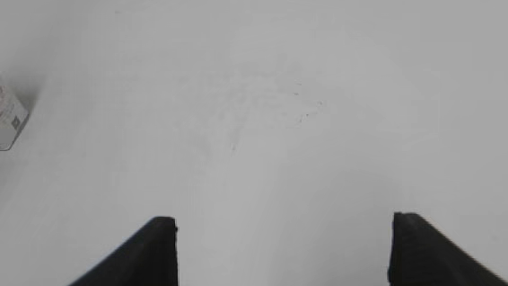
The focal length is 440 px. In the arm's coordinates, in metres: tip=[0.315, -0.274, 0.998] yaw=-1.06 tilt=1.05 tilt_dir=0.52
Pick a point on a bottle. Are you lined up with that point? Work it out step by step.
Bottle: at (10, 123)
Going straight down, the gripper lands: below the picture
Gap right in the picture ≈ -0.264 m
Gap up in the picture ≈ 0.234 m
Picture right, in the arm's axes = (cos(yaw), sin(yaw)) = (cos(-1.06), sin(-1.06)) = (0.489, -0.872)
Picture up, in the arm's axes = (-sin(yaw), cos(yaw)) = (0.872, 0.489)
Move = gap right × picture right + gap up × picture up = -0.264 × (0.489, -0.872) + 0.234 × (0.872, 0.489) = (0.075, 0.345) m
Target = tip + move = (0.315, -0.274) + (0.075, 0.345) = (0.390, 0.071) m
Distance to move = √(0.075² + 0.345²) = 0.353 m
Lined up (within 0.02 m)? 0.353 ≥ 0.02, so no
